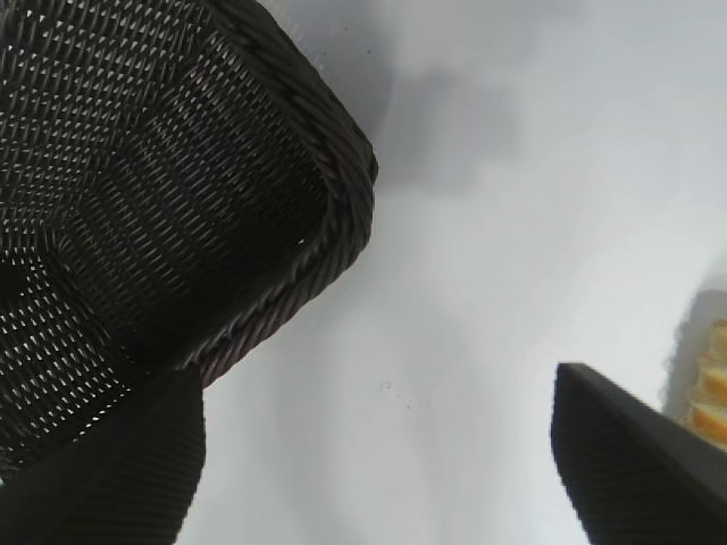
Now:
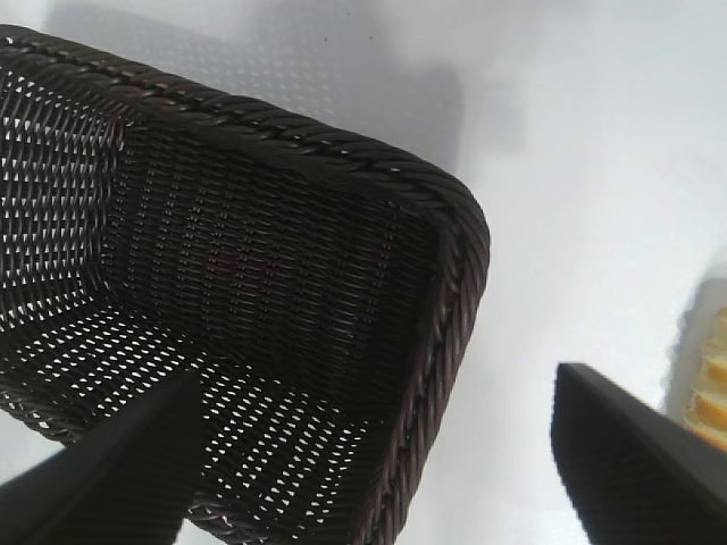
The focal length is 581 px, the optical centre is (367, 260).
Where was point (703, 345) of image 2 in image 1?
[700, 357]
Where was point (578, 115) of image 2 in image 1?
[574, 128]
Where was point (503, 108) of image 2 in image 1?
[500, 121]
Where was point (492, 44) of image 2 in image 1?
[489, 58]
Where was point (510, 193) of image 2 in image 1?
[507, 205]
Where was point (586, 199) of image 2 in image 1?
[583, 211]
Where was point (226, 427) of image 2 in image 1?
hidden
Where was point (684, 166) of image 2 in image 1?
[679, 178]
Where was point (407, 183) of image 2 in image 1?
moved
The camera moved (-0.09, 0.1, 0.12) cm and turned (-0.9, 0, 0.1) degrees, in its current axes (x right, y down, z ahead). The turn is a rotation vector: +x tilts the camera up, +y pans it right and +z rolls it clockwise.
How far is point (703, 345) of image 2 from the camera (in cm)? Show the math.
Match in image 1: (700, 357)
Lens distortion: small
Without the rotation = (700, 357) rotated by (0.9, 0, -0.1) degrees = (699, 347)
Shift in x = 699 - 703 = -4 px, too small to triangulate
Depth by eye ≈ 27.2 cm
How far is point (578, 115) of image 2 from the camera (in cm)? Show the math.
Match in image 1: (574, 128)
Lens distortion: small
Without the rotation = (574, 128) rotated by (0.9, 0, -0.1) degrees = (575, 118)
Shift in x = 575 - 578 = -3 px, too small to triangulate
Depth by eye ≈ 28.5 cm
